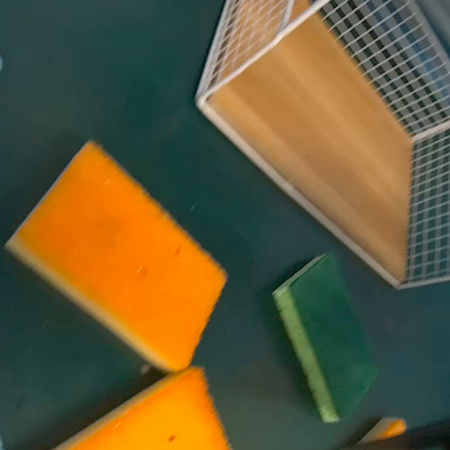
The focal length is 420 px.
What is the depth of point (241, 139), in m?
0.318
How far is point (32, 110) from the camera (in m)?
0.227
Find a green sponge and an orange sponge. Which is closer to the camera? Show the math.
Green sponge: at (313, 300), depth ≈ 32.5 cm
Orange sponge: at (97, 238), depth ≈ 21.9 cm
Depths: 21.9 < 32.5
Closer to the camera: orange sponge
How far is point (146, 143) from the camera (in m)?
0.271
